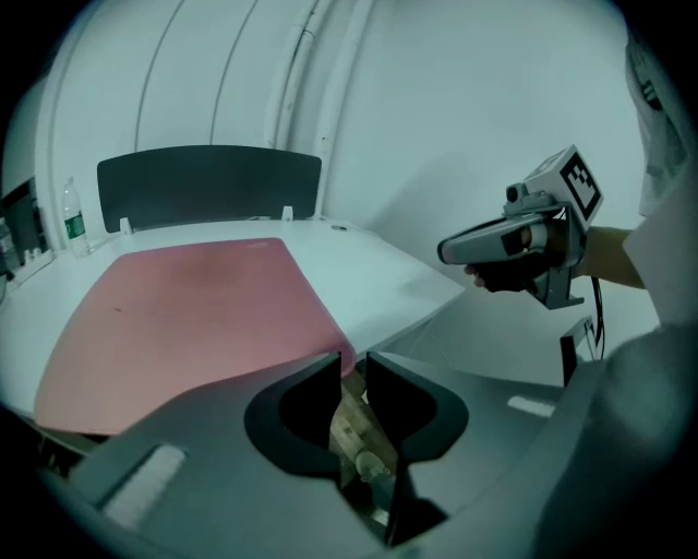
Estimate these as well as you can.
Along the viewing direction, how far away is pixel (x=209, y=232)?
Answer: I'd estimate 38.5 centimetres.
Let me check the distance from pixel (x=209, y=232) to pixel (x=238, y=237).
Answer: That's roughly 10.8 centimetres.
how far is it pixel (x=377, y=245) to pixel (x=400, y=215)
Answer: Around 15.8 centimetres, point to point.
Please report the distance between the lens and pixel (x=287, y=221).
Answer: About 59.3 centimetres.
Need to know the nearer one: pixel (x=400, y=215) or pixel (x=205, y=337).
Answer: Pixel (x=205, y=337), I think.
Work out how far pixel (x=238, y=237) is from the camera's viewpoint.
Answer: It's 39.0 centimetres away.
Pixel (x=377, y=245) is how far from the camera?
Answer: 54.6 centimetres.
